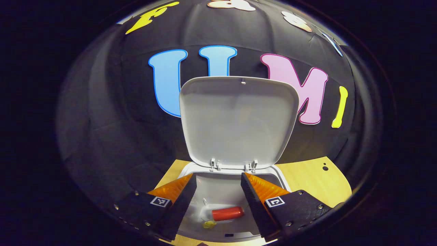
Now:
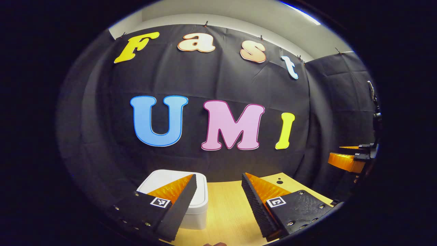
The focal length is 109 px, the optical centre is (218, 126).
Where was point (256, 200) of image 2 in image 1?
on the gripper
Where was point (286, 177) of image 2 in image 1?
[330, 162]
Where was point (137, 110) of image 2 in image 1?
[159, 70]
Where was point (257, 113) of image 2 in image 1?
[321, 80]
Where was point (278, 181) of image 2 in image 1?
[323, 167]
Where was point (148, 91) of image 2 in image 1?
[174, 44]
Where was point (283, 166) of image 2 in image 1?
[329, 149]
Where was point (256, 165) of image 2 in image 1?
[309, 145]
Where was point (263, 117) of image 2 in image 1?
[327, 86]
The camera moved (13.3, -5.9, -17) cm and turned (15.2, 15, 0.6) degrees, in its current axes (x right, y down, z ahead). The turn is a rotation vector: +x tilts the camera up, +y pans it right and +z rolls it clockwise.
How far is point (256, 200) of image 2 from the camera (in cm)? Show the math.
Same point in image 1: it moves with the camera, so can't triangulate
Depth by eye ≈ 7.7 cm
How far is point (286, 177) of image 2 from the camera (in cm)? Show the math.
Same point in image 1: (330, 162)
Lens distortion: too large to triangulate
Depth by eye ≈ 70.6 cm
